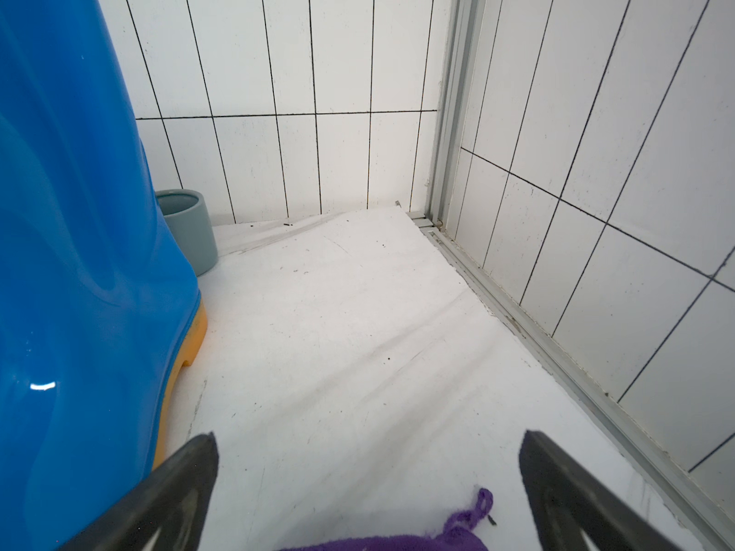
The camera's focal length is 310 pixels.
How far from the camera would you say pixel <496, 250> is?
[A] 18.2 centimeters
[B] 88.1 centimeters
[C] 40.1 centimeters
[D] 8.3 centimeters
C
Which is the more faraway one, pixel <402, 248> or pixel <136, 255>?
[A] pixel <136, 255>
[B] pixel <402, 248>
B
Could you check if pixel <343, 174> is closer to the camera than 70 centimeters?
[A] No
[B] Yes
B
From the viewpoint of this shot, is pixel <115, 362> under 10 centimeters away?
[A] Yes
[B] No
B
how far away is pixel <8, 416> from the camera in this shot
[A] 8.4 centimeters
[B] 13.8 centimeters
B
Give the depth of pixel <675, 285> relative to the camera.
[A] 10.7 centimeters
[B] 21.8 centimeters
B
